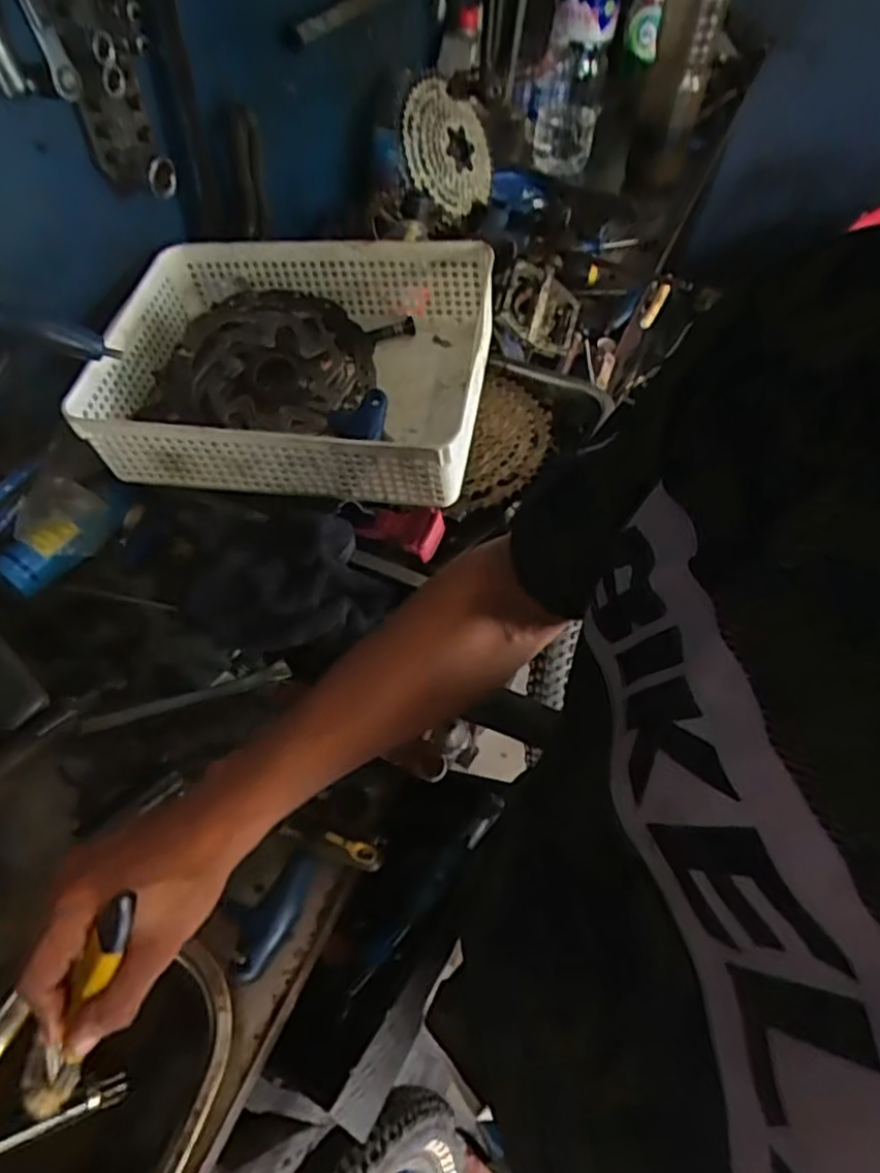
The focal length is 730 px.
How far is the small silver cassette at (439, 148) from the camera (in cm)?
99.6
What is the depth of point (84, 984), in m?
0.386
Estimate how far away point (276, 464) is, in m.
0.594
